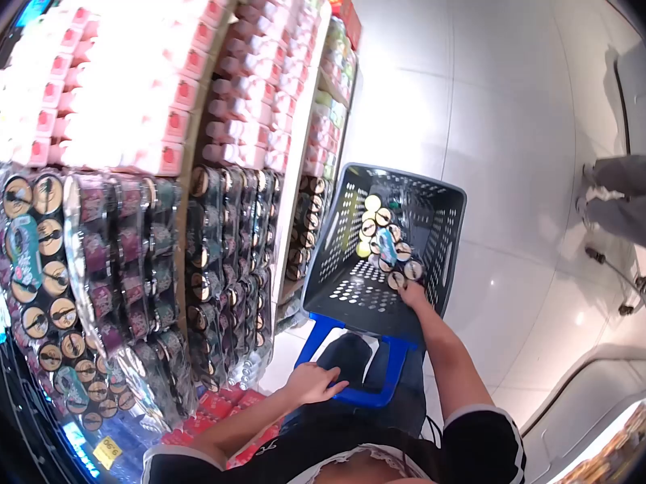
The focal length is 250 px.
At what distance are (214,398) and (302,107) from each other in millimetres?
1857

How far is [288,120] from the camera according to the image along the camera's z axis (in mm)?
675

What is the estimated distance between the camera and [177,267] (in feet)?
1.361

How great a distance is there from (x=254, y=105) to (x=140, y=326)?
556mm

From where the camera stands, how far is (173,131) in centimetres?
32.8

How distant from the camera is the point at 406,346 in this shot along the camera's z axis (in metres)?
0.570

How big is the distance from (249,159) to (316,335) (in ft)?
1.520

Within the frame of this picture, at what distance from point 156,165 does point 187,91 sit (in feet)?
0.447

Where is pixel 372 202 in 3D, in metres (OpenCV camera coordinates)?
(0.198, -0.160, 0.986)

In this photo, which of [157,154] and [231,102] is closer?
[157,154]

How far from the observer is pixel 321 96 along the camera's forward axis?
0.827 m

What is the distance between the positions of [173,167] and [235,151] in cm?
18.9

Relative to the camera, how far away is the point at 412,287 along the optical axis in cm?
63.4

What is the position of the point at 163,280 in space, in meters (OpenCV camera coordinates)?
(-0.286, 0.070, 0.377)

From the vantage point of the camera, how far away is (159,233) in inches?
14.06

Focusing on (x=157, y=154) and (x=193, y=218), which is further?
(x=193, y=218)

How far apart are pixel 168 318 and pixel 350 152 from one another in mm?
1072

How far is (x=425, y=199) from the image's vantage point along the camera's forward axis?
3.334ft

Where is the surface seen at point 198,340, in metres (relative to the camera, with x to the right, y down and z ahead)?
(-0.312, 0.251, 0.536)

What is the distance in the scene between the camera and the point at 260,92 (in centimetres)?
53.0
